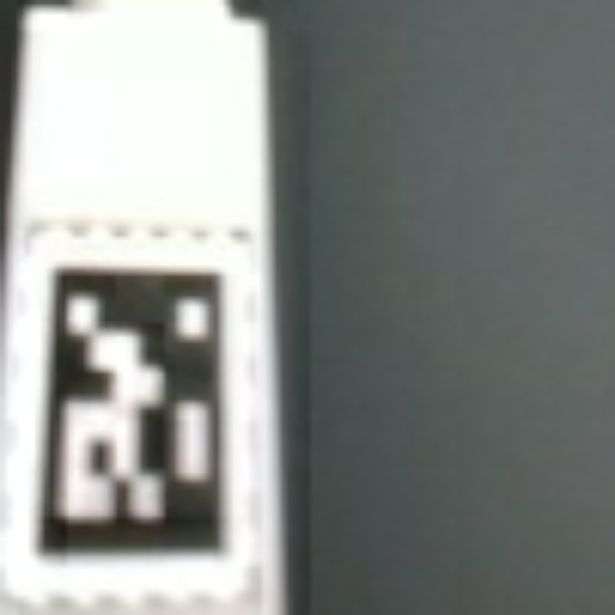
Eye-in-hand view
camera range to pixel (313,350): 145 mm
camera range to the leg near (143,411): 108 mm
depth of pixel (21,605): 101 mm
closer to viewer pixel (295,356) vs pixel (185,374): pixel (185,374)
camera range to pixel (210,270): 114 mm
